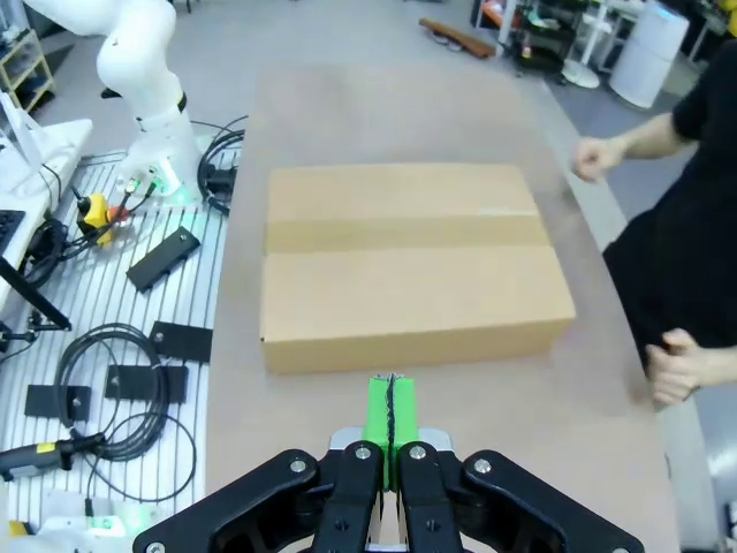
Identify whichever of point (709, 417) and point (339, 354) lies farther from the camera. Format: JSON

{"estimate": "point (709, 417)"}

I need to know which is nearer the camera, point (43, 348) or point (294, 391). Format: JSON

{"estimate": "point (294, 391)"}

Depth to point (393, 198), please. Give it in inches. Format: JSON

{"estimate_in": 20.3}

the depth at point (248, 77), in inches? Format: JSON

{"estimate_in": 91.3}

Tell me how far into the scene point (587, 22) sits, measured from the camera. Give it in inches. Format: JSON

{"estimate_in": 91.5}

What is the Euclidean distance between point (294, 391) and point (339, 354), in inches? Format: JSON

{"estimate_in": 3.4}

